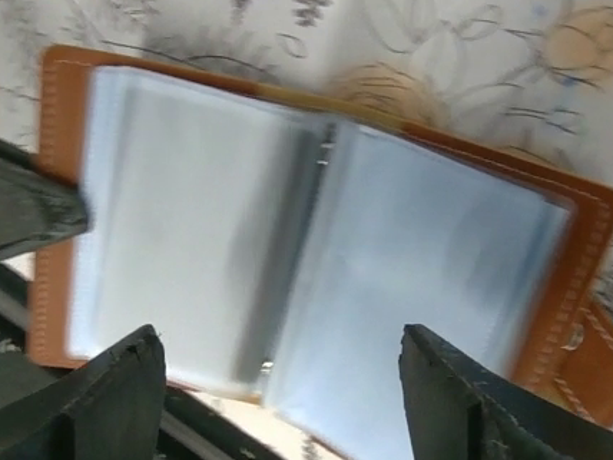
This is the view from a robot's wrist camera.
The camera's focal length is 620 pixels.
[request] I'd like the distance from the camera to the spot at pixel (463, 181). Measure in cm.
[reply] About 15.4 centimeters
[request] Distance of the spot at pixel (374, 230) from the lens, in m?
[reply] About 0.169 meters
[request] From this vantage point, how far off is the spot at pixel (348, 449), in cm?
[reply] About 18.9 centimeters
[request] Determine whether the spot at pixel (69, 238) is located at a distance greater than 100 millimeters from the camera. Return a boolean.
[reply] True
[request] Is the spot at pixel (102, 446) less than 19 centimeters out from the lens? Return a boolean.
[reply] True
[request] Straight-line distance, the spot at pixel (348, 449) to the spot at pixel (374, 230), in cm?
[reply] About 7.1 centimeters
